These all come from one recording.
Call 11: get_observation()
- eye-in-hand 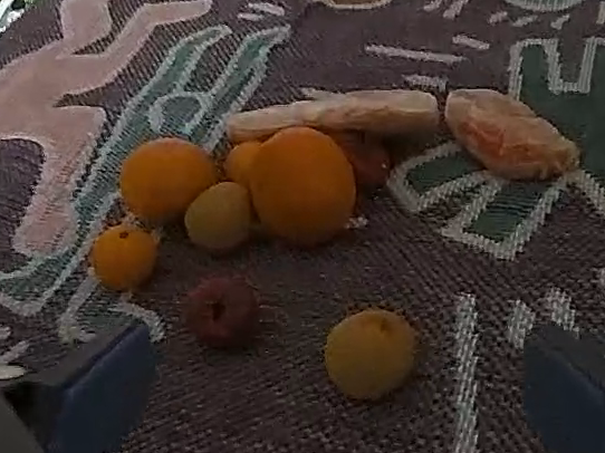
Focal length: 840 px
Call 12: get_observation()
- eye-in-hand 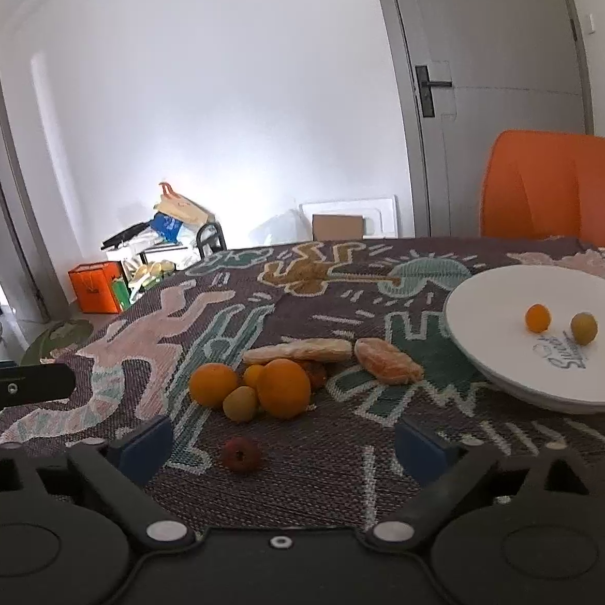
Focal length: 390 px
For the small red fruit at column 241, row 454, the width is 1.1 inches.
